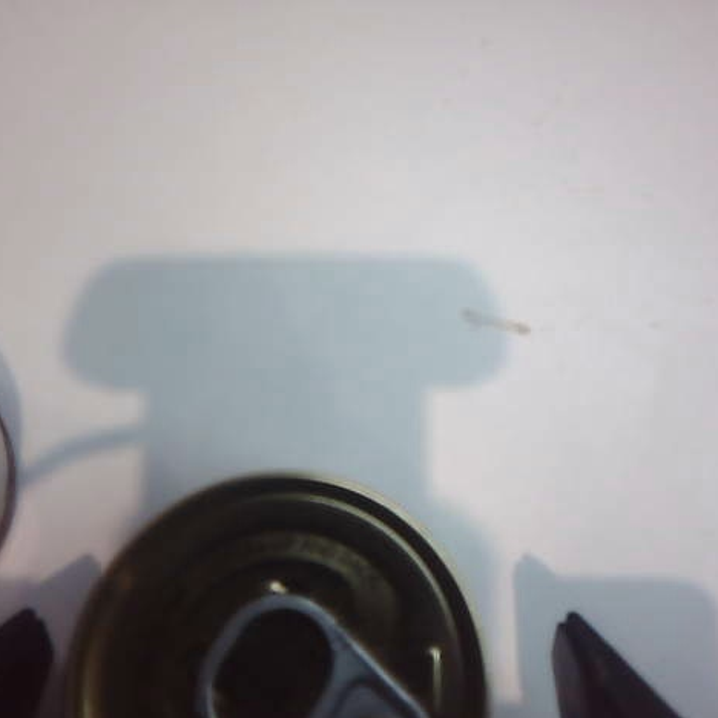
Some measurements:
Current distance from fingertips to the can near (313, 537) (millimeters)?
14 mm
